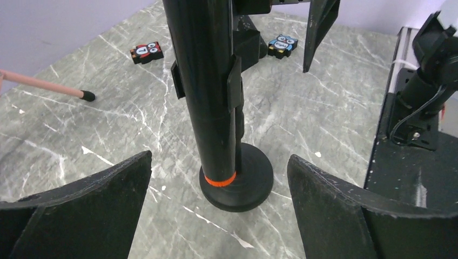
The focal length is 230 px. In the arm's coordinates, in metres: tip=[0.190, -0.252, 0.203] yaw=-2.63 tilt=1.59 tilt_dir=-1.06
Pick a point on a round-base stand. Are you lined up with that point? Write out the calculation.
Round-base stand: pixel (236, 198)
Going straight down, the gripper lands at: (230, 242)
Offset right in the picture ≈ 0.007 m
Offset up in the picture ≈ 0.052 m
Picture right, in the arm's axes = (cos(yaw), sin(yaw)) = (cos(-2.63), sin(-2.63)) = (-0.872, -0.490)
Picture up, in the arm's axes = (-sin(yaw), cos(yaw)) = (0.490, -0.872)
Move = offset right × picture right + offset up × picture up = 0.007 × (-0.872, -0.490) + 0.052 × (0.490, -0.872) = (0.019, -0.049) m
New position = tip + move = (0.190, -0.252) + (0.019, -0.049) = (0.209, -0.301) m
Length of the move = √(0.019² + (-0.049)²) = 0.053 m
Lined up (within 0.02 m)? 0.053 ≥ 0.02, so no
